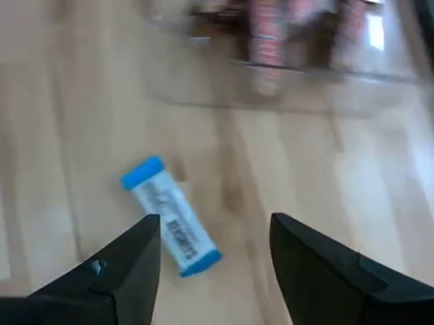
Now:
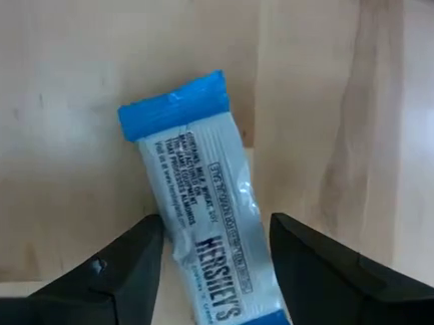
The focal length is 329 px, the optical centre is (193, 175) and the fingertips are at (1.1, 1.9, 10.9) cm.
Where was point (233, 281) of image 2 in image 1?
[188, 238]
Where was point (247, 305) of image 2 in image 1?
[198, 249]
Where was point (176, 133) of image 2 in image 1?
[145, 182]
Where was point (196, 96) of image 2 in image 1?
[150, 167]
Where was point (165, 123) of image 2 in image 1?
[140, 180]
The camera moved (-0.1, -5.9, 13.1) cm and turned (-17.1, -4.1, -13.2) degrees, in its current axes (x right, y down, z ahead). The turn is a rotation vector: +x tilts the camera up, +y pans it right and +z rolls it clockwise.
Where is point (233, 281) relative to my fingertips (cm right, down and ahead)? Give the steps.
Same point in image 1: (188, 238)
Lens distortion: small
With the camera's turn undone = (188, 238) rotated by (17.1, 4.1, 13.2) degrees = (209, 140)
Shift in y = 140 − 281 = -141 px
Pixels from centre = 140 − 175 = -35 px
Depth = (focal length × move down − pixels from centre × move ahead) ÷ shift = (329 × (-5.9) − (-35) × 13.1) ÷ (-141) = (-1941.1 − (-458.5)) ÷ (-141) = -1482.6 ÷ (-141) = 10.5 cm
Right of the camera = (x − centre x) × depth ÷ focal length = (233 − 193) × 10.5 ÷ 329 = 1.3 cm
Down from the camera = (y − centre y) × depth ÷ focal length = (281 − 175) × 10.5 ÷ 329 = 3.4 cm
From the fingertips = (right, down, depth) − fingertips = (1.3, 3.4, 10.5) − (1.1, 1.9, 10.9) = (0.2, 1.5, -0.4) cm
Between the fingers? maybe
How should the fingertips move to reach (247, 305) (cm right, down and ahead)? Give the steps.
Same point in image 1: (198, 249)
Lens distortion: small
With the camera's turn undone = (198, 249) rotated by (17.1, 4.1, 13.2) degrees = (216, 152)
Shift in y = 152 − 305 = -153 px
Pixels from centre = 152 − 175 = -23 px
Depth = (focal length × move down − pixels from centre × move ahead) ÷ shift = (329 × (-5.9) − (-23) × 13.1) ÷ (-153) = (-1941.1 − (-301.3)) ÷ (-153) = -1639.8 ÷ (-153) = 10.7 cm
Right of the camera = (x − centre x) × depth ÷ focal length = (247 − 193) × 10.7 ÷ 329 = 1.8 cm
Down from the camera = (y − centre y) × depth ÷ focal length = (305 − 175) × 10.7 ÷ 329 = 4.2 cm
From the fingertips = (right, down, depth) − fingertips = (1.8, 4.2, 10.7) − (1.1, 1.9, 10.9) = (0.7, 2.3, -0.2) cm
Between the fingers? no
